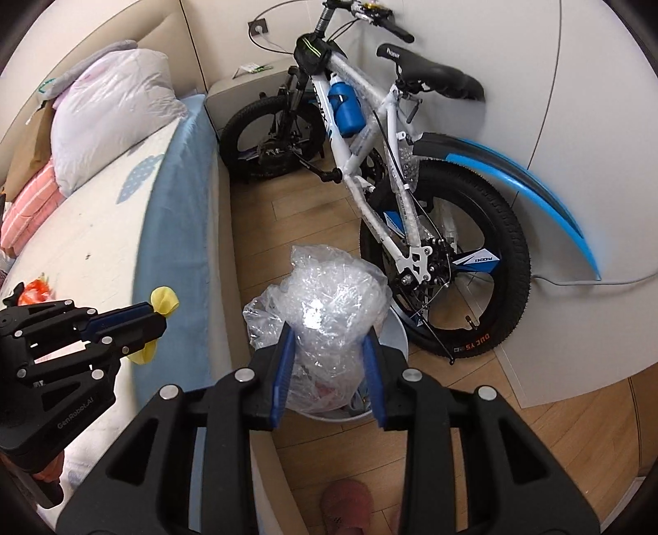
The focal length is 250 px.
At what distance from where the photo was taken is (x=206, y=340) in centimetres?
33.7

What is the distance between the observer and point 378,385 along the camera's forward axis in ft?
0.25

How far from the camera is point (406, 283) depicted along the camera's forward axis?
463 mm

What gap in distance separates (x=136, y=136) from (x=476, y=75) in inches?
33.04

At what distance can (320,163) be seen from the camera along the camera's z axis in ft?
3.63

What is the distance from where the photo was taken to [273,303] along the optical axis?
0.14m

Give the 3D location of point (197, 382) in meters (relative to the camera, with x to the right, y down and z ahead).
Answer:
(-0.163, 0.147, 0.259)

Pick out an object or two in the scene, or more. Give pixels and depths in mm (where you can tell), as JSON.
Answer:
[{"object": "yellow scrap", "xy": [164, 300], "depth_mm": 144}, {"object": "pink slipper", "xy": [350, 506]}]

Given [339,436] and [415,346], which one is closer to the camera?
[339,436]

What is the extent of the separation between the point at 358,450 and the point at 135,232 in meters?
0.63

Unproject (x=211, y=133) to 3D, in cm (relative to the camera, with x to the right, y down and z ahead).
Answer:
(-43.3, -48.4, 77.4)

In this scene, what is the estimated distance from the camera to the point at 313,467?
0.47 metres

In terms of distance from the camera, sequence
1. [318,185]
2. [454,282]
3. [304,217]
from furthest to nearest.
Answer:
[318,185]
[304,217]
[454,282]

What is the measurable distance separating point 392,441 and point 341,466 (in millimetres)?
139

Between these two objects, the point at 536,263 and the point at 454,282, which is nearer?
the point at 536,263

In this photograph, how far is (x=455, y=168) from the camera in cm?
37.7

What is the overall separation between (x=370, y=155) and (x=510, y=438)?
655mm

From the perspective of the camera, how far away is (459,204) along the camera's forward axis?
0.40 metres
